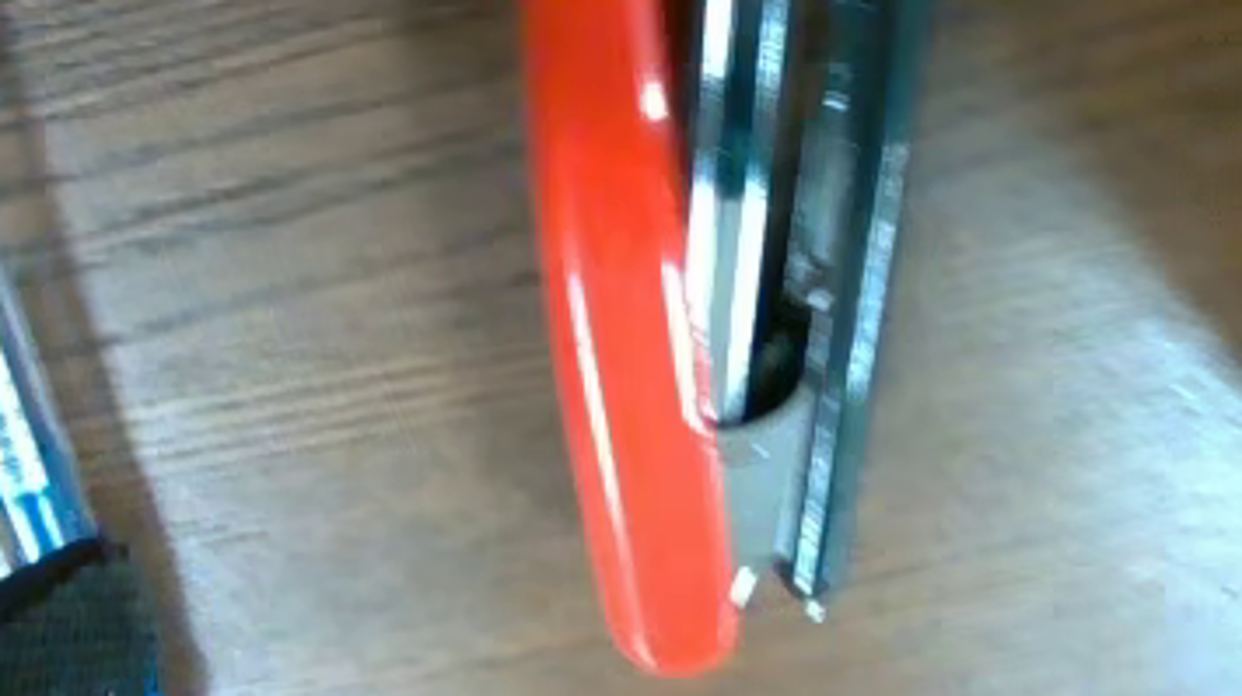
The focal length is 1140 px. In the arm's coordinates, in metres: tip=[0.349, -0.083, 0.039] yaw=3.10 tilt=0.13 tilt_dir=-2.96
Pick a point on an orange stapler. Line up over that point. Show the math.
Orange stapler: at (722, 138)
Spot straight below the gripper: (676, 386)
Gap right in the picture ≈ 0.005 m
Gap up in the picture ≈ 0.027 m
Picture right, in the arm's axes = (cos(yaw), sin(yaw)) = (cos(3.10), sin(3.10)) = (-0.999, 0.042)
Picture up, in the arm's axes = (-sin(yaw), cos(yaw)) = (-0.042, -0.999)
Move = gap right × picture right + gap up × picture up = 0.005 × (-0.999, 0.042) + 0.027 × (-0.042, -0.999) = (-0.006, -0.027) m
New position = tip + move = (0.349, -0.083) + (-0.006, -0.027) = (0.343, -0.110) m
Distance to move = √((-0.006)² + (-0.027)²) = 0.028 m
Lined up before moving (within 0.02 m)? 0.028 ≥ 0.02, so no
